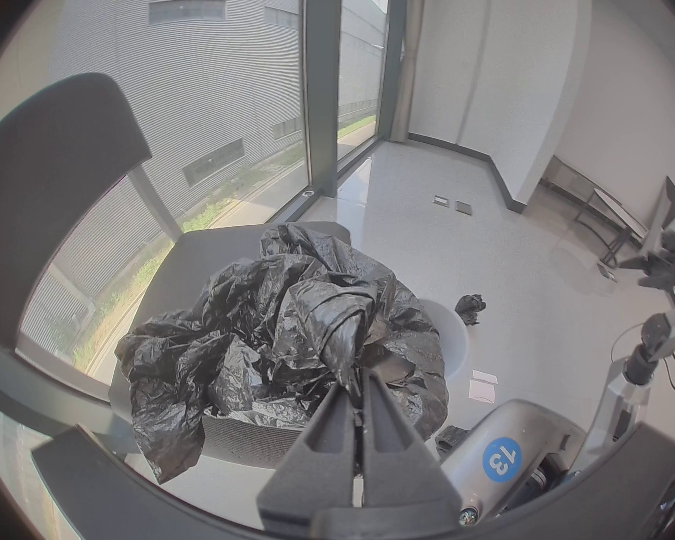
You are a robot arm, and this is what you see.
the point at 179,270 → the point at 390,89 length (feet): 8.1
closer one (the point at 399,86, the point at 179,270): point at 179,270
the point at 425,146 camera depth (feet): 6.8
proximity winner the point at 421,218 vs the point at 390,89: point at 421,218
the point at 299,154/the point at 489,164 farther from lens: point at 489,164
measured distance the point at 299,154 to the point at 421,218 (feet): 2.6
